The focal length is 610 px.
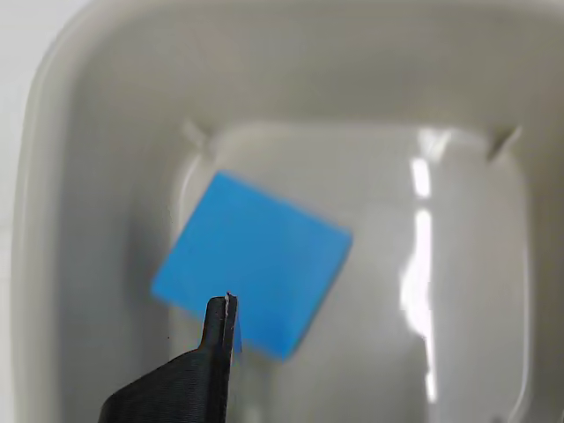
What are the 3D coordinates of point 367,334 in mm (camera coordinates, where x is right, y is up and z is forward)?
(27, -47, 232)

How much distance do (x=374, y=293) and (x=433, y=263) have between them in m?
0.027

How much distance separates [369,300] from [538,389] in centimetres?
8.3

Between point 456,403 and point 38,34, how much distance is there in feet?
0.835

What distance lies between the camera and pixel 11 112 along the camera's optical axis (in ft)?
0.824

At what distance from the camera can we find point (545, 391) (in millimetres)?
223

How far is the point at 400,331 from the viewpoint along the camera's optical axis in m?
0.232

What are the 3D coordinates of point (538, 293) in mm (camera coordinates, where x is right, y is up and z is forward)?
(99, -33, 231)

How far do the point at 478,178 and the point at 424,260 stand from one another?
0.137ft

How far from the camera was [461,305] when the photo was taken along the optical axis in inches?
9.19

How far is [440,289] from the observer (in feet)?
0.771

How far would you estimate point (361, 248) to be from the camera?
0.782ft

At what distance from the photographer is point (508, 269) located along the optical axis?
236 millimetres

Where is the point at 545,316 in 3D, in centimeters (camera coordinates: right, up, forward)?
(10.2, -4.2, 22.8)

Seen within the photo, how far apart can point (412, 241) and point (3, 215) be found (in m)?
0.179

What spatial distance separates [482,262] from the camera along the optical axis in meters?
0.237

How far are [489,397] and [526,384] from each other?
0.057ft

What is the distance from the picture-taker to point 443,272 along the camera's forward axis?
23.6 cm
